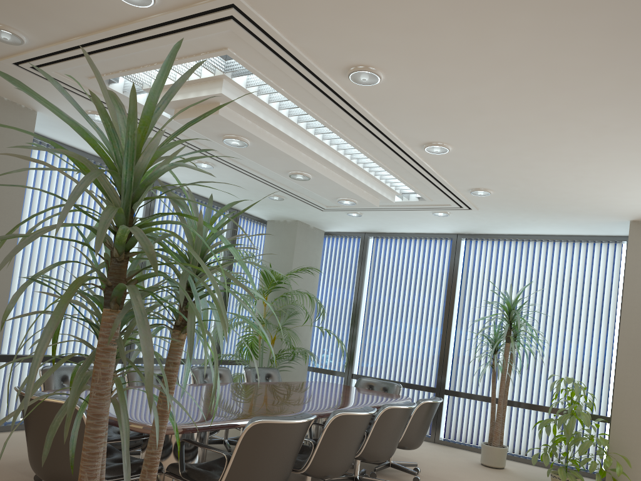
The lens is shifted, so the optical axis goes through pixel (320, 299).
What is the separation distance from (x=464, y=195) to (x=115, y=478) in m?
4.42

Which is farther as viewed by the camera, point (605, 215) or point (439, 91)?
point (605, 215)

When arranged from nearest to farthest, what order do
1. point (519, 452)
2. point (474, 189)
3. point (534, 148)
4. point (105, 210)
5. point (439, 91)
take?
point (105, 210) < point (439, 91) < point (534, 148) < point (474, 189) < point (519, 452)

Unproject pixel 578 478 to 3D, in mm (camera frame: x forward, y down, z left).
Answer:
(6101, 1977, -2854)

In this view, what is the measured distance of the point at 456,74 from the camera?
10.9 feet

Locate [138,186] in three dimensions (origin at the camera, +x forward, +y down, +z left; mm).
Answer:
(1294, -265, 426)

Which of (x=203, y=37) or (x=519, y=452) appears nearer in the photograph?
(x=203, y=37)

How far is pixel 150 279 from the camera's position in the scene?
713 centimetres

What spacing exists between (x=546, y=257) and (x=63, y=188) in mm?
6123

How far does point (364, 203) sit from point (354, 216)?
1486 millimetres

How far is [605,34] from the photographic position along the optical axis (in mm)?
2732

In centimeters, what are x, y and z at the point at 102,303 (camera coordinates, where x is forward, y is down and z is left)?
(142, 1, 56)

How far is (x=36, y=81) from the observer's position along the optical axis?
4.25 meters

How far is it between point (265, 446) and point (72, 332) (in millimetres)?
3867

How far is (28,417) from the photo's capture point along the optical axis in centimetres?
324

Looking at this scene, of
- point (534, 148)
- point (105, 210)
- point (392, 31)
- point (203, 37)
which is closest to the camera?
point (105, 210)

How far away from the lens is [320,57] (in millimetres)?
3327

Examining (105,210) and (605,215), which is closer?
(105,210)

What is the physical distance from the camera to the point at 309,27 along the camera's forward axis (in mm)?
3001

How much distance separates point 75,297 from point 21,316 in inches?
215

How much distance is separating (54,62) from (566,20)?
10.8 ft

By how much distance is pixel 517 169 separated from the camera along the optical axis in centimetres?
491

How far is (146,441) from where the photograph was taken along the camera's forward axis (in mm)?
4048
